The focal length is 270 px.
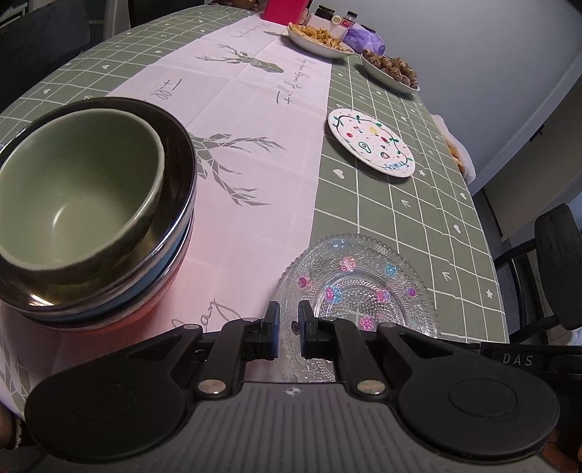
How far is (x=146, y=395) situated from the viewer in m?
0.051

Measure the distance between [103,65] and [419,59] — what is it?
3.807 ft

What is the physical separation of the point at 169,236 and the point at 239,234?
0.119m

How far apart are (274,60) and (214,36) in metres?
0.166

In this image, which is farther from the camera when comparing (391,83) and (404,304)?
(391,83)

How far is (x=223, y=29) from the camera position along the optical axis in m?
0.499

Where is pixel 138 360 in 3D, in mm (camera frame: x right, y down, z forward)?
(-45, 35, 65)

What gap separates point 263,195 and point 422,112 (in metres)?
0.578

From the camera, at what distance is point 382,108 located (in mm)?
492

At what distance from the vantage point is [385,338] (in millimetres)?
87

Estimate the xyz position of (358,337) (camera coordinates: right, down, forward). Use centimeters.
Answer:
(2.3, 3.3, 9.0)

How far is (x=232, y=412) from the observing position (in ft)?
0.167

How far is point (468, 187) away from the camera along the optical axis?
1395mm

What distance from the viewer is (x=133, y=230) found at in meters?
0.091

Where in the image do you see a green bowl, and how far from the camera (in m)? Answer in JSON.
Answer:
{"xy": [78, 189], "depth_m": 0.124}

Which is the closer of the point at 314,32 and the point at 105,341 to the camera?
the point at 105,341

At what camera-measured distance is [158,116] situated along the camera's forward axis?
4.87 inches

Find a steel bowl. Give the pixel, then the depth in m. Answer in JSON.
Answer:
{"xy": [175, 175], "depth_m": 0.111}

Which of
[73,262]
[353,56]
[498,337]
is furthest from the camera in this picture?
[353,56]
